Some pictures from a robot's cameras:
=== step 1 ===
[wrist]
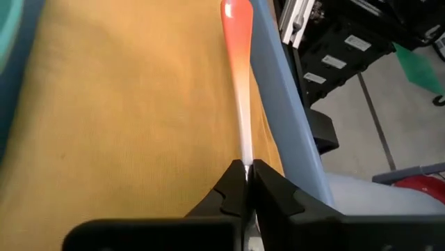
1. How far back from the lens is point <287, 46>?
21.9 centimeters
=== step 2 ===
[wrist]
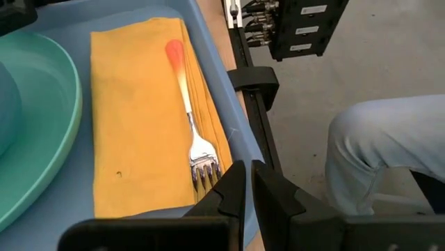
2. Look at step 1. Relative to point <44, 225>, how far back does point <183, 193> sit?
2.6 centimeters
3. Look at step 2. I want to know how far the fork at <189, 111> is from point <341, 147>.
44.8 centimeters
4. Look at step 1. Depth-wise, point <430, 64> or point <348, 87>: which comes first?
point <348, 87>
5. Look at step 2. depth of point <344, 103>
118.7 centimeters
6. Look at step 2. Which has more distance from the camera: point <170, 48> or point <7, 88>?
point <170, 48>
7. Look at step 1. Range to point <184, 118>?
12.5 centimeters
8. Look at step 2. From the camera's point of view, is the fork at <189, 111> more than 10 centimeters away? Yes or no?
yes
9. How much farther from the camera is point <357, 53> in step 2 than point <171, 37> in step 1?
119.9 centimeters
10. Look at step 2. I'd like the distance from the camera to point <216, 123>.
21.4 centimeters
